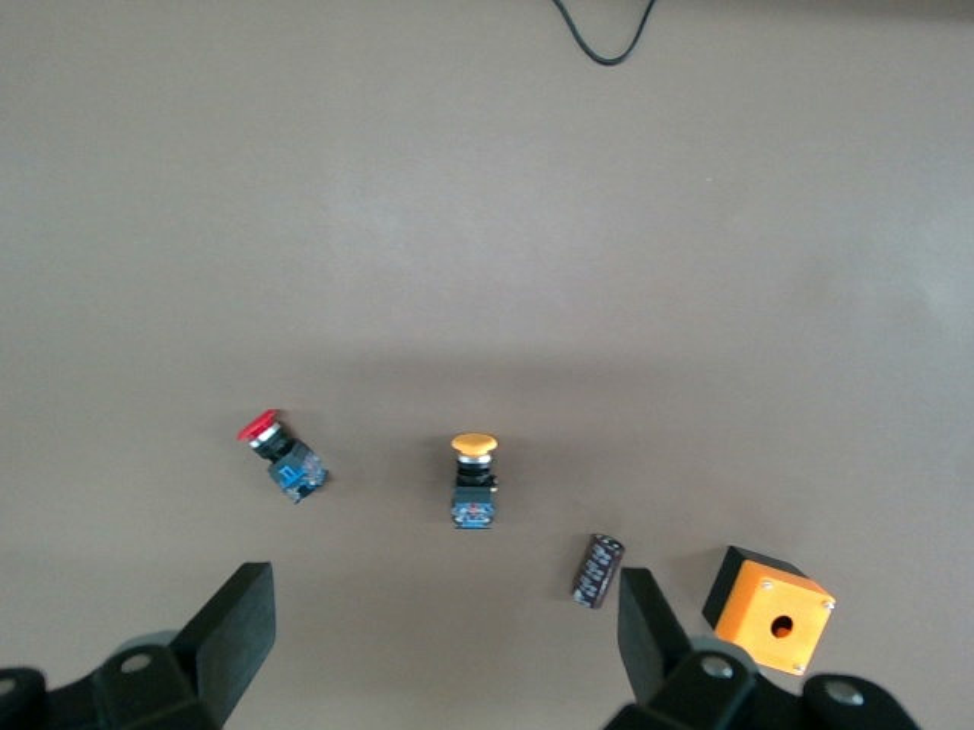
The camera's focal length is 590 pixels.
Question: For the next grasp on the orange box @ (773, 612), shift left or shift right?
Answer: right

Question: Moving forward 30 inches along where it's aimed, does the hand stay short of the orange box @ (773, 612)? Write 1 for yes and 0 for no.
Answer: 0

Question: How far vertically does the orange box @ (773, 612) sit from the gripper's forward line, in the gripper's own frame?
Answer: 7.4 inches down

